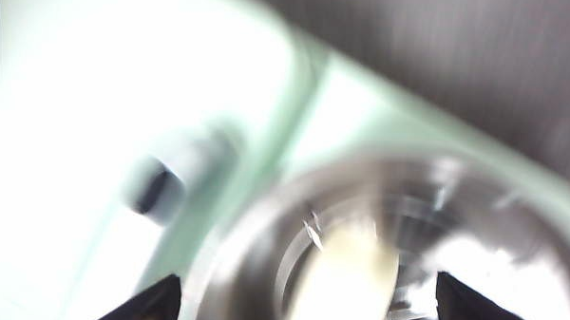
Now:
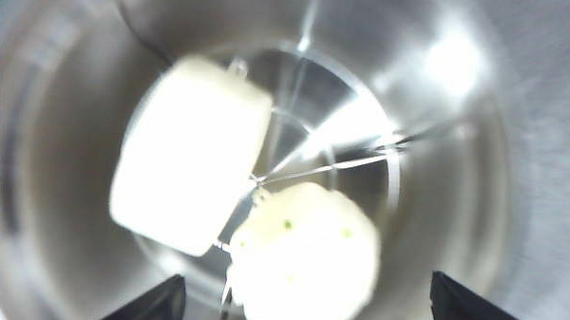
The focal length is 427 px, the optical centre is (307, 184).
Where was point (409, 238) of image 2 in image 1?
out of view
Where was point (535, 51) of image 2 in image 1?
out of view
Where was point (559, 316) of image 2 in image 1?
out of view
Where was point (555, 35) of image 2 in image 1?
out of view
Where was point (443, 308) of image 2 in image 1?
on the gripper
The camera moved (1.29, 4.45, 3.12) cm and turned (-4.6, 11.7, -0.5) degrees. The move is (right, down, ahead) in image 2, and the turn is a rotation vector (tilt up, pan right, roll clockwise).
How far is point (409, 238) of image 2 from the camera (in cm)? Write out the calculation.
Same point in image 1: out of view, so can't triangulate
Depth ≈ 26.2 cm
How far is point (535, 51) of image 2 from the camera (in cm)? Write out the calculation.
Same point in image 1: out of view, so can't triangulate
Depth ≈ 24.4 cm
